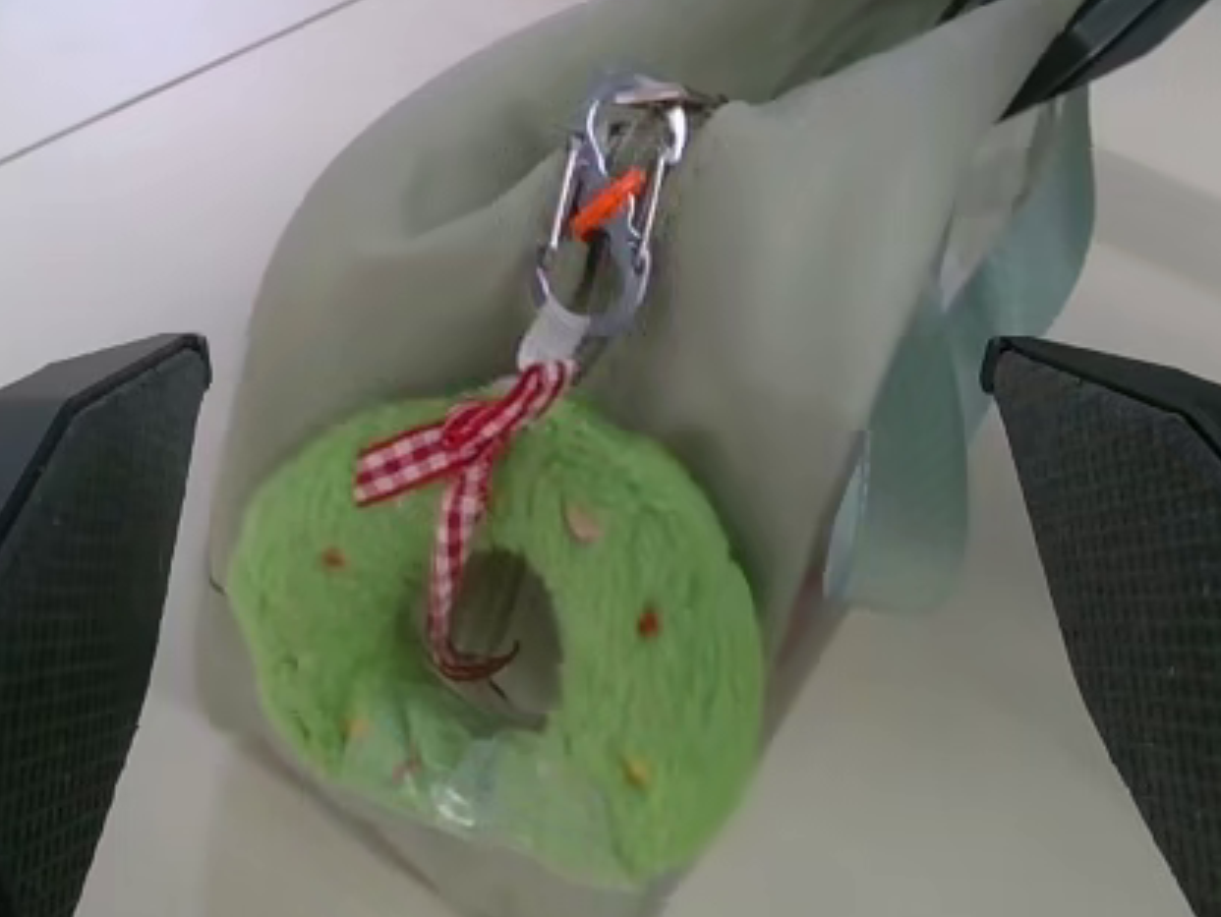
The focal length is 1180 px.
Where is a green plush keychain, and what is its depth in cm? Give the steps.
Position in the image: (614, 788)
Opposite edges: (394, 408), (620, 885)
Size in pixels = sqrt((620 - 394)^2 + (885 - 408)^2) = 528 px
Physical size ≈ 6.2 cm
Depth = focal length * physical size / size in pixels = 1180 * 6.2 / 528 = 13.9 cm
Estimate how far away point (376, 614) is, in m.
0.147
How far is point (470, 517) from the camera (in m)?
0.135
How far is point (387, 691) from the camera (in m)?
0.150
